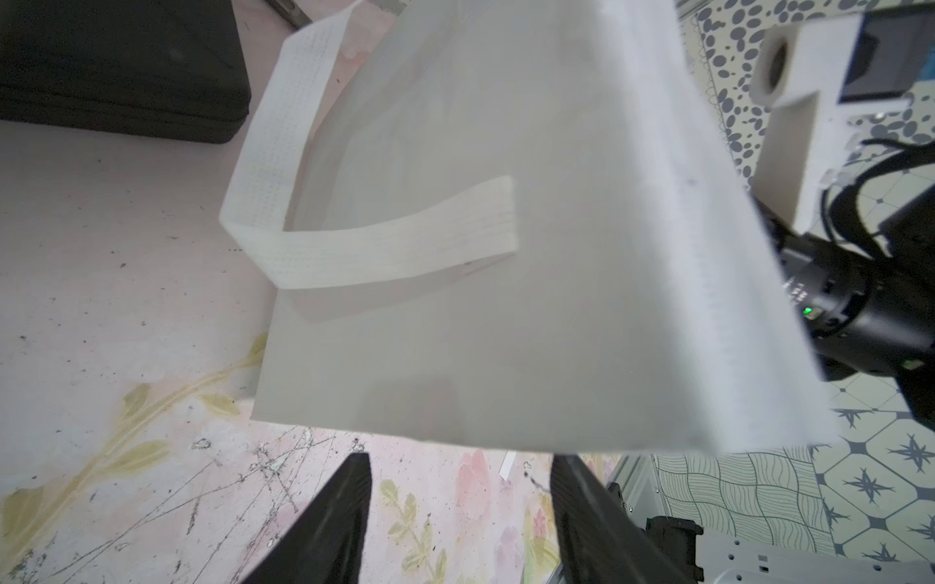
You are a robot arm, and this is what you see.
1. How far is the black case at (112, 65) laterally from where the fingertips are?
Around 0.178 meters to the left.
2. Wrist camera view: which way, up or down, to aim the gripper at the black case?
Shift up.
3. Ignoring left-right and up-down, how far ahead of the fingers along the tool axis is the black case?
It's 0.133 meters.
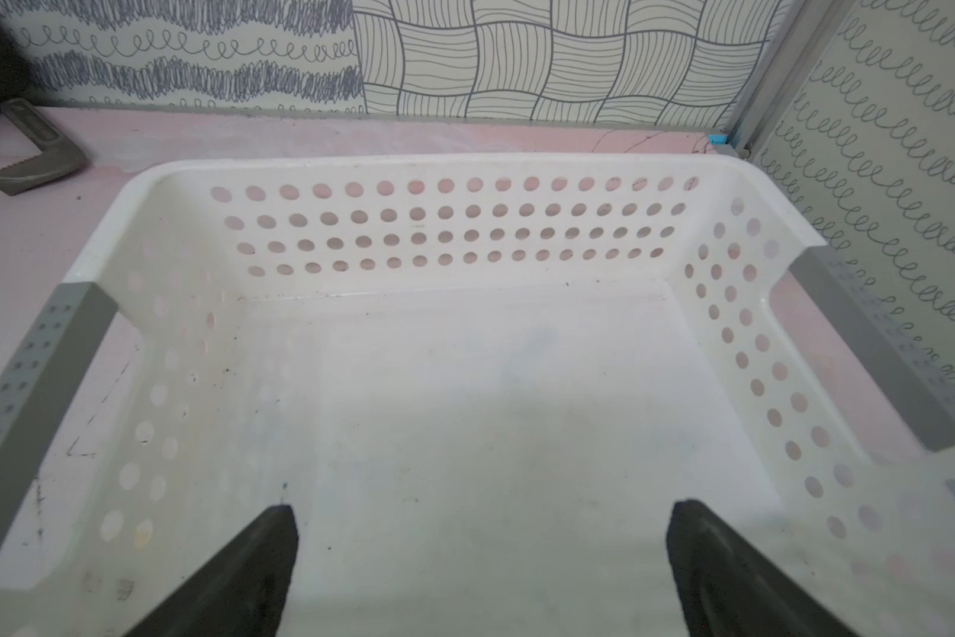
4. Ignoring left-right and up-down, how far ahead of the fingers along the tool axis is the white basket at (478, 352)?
It's 0.125 meters.
